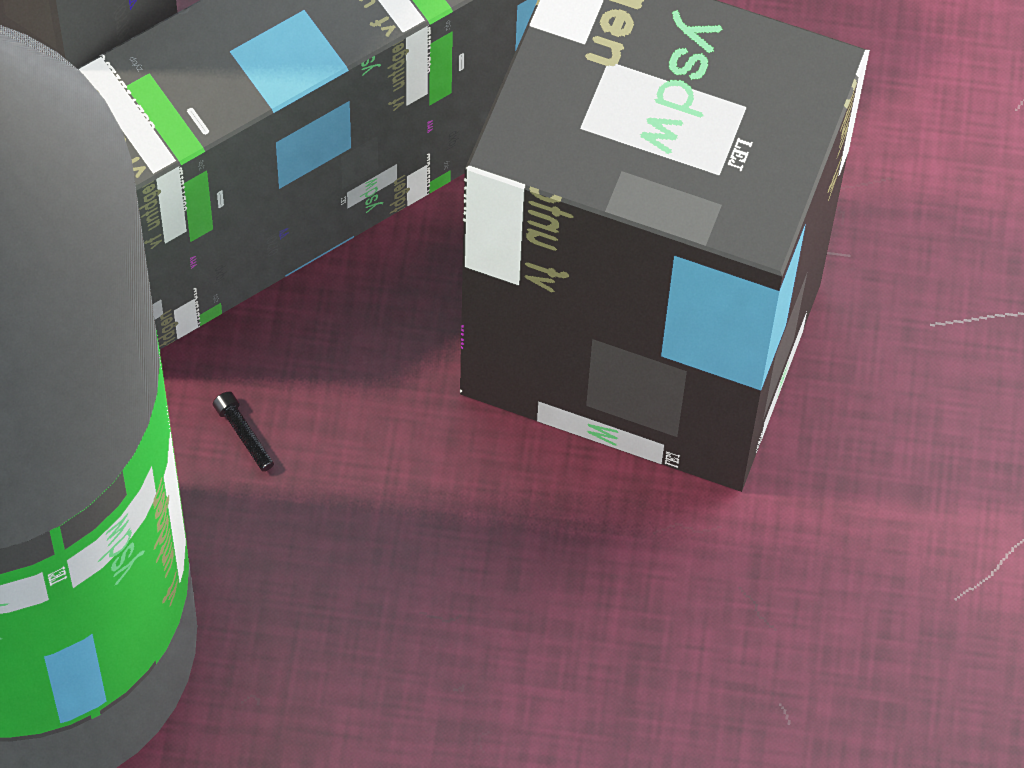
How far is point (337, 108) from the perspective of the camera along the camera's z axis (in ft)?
3.135

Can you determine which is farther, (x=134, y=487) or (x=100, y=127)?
(x=134, y=487)

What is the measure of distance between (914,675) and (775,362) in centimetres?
9.0

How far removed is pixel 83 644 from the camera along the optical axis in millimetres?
879

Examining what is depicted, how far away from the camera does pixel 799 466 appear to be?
99.7 cm

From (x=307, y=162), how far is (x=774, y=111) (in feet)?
0.441

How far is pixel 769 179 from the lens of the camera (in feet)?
2.925

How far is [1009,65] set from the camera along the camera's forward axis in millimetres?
1051

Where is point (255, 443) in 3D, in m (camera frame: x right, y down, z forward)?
(-0.067, 0.015, 0.991)

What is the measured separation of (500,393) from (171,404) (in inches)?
3.42

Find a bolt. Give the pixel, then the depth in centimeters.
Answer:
[242,428], 99.3 centimeters

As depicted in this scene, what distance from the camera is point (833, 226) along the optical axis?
1.028 m

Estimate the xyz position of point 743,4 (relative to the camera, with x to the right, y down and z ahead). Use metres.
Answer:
(0.064, -0.105, 1.058)

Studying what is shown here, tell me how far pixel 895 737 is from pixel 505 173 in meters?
0.186

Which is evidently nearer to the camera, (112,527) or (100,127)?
(100,127)

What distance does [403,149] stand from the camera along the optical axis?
99.7 cm

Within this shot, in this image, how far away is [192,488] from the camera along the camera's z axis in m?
0.991

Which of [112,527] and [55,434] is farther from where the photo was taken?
[112,527]
